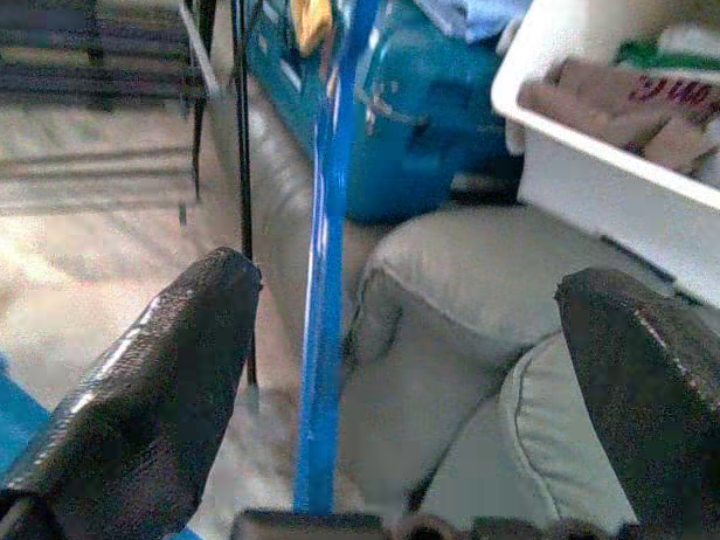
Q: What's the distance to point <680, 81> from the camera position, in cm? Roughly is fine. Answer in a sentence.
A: Along the camera's viewing axis, point <680, 81> is 49 cm out.
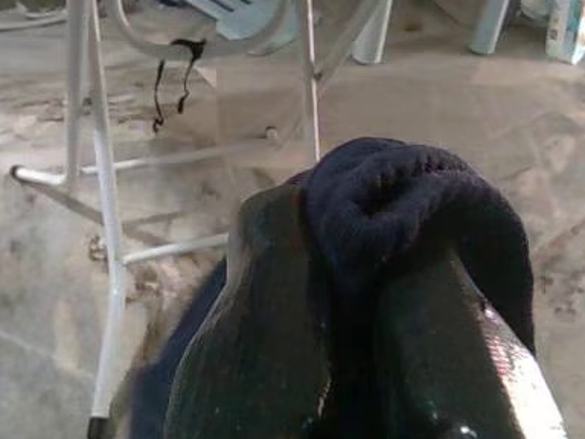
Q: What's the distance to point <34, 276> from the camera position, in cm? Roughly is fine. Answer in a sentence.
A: Along the camera's viewing axis, point <34, 276> is 105 cm out.
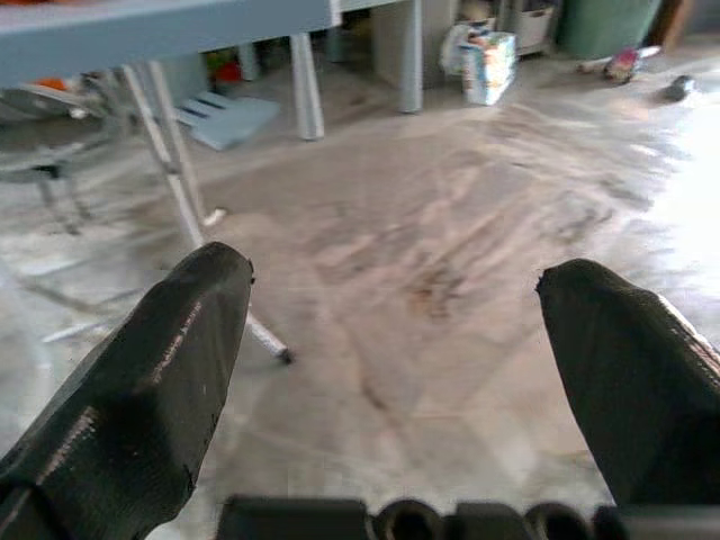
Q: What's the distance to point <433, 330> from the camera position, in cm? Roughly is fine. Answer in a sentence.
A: Along the camera's viewing axis, point <433, 330> is 104 cm out.
